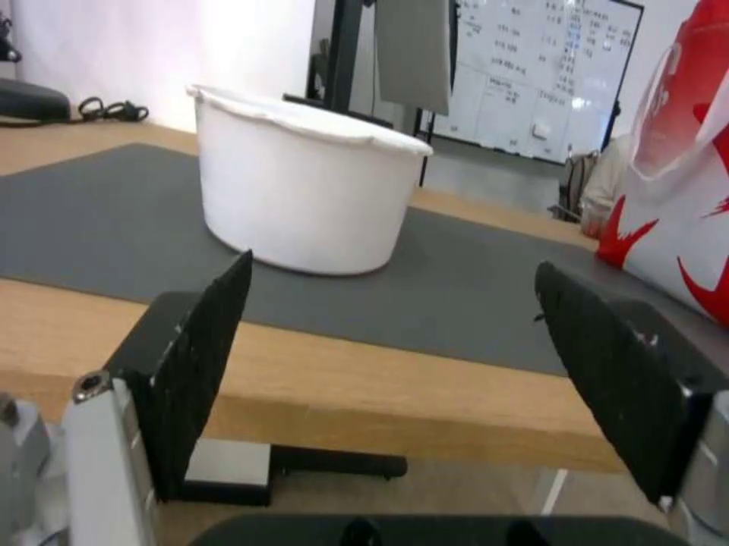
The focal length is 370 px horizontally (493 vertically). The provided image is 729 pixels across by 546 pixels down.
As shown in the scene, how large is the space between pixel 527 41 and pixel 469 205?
245.8 cm

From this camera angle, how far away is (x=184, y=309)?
9.4 centimetres

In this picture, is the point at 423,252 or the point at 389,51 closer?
the point at 423,252

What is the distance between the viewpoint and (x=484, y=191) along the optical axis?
316.7cm

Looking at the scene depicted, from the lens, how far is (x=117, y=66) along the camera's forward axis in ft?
2.317

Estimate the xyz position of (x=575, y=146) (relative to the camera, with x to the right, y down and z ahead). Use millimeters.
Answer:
(1720, -781, 2958)

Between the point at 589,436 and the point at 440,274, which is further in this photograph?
the point at 440,274

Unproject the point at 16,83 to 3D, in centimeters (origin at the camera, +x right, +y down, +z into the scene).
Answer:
(-54.7, -22.6, 57.2)

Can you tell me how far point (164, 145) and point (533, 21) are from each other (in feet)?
9.324

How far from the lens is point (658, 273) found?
0.521m

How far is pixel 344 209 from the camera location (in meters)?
0.291

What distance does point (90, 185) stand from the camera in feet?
1.202

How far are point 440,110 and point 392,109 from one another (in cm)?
109.9

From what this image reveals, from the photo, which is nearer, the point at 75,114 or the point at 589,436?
the point at 589,436

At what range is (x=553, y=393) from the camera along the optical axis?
0.255 metres

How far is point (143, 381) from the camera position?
7.6 cm

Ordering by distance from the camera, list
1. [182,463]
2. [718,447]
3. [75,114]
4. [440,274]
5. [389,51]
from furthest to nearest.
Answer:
[389,51]
[75,114]
[440,274]
[182,463]
[718,447]

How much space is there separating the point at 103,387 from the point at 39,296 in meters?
0.200

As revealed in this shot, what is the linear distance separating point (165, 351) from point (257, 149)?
0.206 metres

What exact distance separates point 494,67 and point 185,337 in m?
3.032

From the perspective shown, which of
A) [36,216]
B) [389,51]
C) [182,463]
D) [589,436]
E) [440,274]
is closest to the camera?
[182,463]

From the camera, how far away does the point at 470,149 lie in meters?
3.055

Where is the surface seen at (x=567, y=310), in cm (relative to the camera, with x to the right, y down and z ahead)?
(6.1, 0.8, 10.9)
